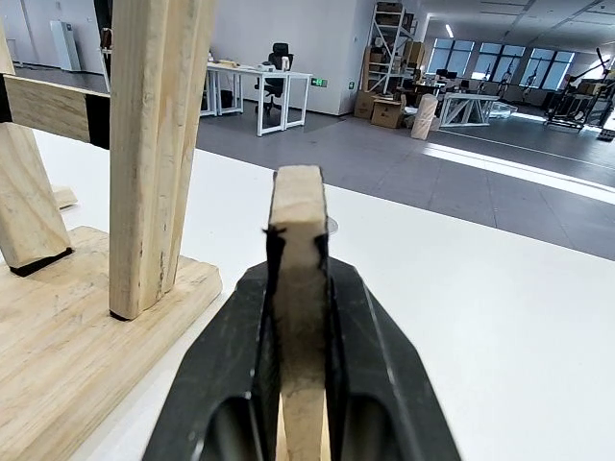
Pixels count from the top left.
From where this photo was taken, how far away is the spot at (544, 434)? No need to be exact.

Approx. 15 centimeters

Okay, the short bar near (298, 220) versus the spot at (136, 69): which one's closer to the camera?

The short bar near (298, 220)

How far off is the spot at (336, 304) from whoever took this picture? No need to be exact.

Approx. 7 centimeters

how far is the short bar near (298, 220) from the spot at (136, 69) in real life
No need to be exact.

Approx. 9 centimeters

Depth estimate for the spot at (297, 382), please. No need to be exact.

Approx. 8 centimeters

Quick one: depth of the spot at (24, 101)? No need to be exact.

Approx. 14 centimeters

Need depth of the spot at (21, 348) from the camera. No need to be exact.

Approx. 14 centimeters

